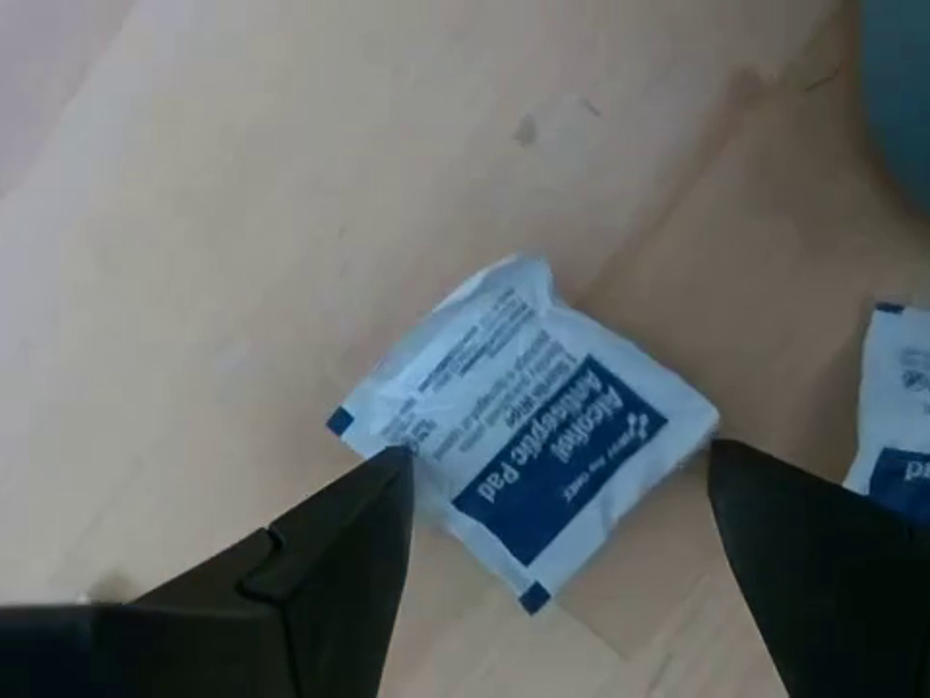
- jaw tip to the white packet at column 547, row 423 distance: 9mm.
